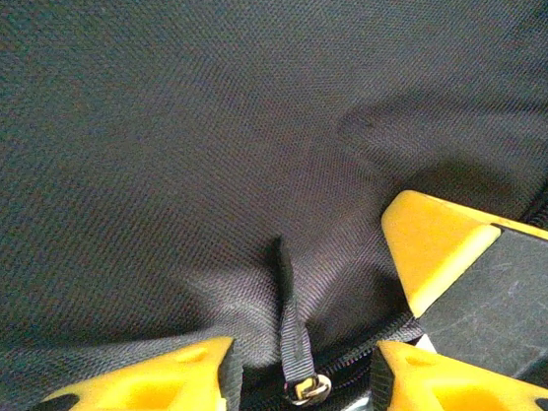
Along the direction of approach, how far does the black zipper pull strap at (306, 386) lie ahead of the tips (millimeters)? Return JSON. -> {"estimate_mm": 18}
